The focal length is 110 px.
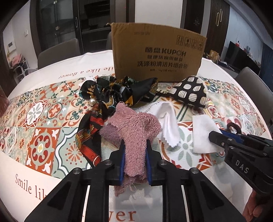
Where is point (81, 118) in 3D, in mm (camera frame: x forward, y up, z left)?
(188, -4, 106)

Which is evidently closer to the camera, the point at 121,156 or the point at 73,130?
the point at 121,156

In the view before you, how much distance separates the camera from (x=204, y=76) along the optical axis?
0.322 meters

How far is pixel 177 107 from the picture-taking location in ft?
0.690

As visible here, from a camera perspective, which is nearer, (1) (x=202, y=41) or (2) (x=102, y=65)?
(1) (x=202, y=41)

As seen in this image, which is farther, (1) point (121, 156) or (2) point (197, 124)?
(2) point (197, 124)

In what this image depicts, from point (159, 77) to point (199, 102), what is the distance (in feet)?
0.395

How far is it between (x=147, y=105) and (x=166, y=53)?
12.8 cm

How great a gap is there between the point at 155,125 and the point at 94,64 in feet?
1.213

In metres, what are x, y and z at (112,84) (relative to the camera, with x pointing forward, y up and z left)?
(0.176, 0.055, 0.039)

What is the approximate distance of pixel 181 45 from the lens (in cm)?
18.3

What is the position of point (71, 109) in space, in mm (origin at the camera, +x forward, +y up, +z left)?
(204, 15, 143)

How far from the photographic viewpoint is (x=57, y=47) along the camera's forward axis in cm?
42.8

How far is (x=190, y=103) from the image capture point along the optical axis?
0.627 feet

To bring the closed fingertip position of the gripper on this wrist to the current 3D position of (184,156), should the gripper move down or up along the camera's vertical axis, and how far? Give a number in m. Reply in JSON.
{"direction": "down", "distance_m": 0.029}

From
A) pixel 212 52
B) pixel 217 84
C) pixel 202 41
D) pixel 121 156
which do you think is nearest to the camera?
pixel 121 156

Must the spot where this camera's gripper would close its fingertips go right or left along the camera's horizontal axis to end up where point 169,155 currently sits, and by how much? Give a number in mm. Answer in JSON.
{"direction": "right", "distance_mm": 52}

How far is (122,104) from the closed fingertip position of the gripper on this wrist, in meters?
0.056

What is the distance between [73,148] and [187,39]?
317mm

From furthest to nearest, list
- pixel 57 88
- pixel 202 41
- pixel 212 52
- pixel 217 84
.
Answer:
pixel 212 52, pixel 217 84, pixel 57 88, pixel 202 41

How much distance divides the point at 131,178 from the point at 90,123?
4.20 inches

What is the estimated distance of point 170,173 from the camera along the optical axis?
2.45 inches

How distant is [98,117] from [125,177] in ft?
0.346

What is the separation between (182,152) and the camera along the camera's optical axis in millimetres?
149

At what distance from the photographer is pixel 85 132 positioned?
0.504ft

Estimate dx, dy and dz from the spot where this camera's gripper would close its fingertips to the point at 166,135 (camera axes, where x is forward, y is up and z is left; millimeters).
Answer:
(21, 5, -47)

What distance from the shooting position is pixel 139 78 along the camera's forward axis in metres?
0.245
